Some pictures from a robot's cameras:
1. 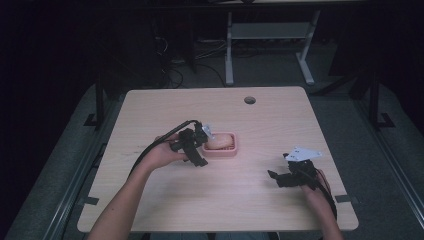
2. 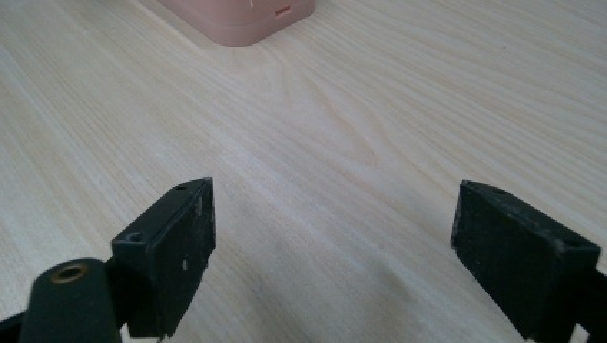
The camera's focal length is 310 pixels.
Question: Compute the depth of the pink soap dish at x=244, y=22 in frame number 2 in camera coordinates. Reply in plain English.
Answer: Close to 0.182 metres.

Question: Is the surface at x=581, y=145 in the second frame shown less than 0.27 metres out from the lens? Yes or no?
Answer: Yes.

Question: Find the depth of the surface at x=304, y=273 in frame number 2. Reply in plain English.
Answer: About 0.121 metres from the camera.

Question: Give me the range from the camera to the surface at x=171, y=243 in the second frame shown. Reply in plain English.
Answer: Around 0.068 metres.

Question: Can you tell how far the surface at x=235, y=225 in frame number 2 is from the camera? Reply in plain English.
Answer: 0.129 metres, roughly.

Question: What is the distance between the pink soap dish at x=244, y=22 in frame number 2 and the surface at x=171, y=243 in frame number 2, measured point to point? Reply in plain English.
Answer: My estimate is 0.154 metres.

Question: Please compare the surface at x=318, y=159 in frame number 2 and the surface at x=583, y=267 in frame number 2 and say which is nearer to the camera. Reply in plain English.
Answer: The closer one is the surface at x=583, y=267 in frame number 2.

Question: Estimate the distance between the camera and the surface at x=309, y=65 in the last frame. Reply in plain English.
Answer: Depth: 0.184 metres.

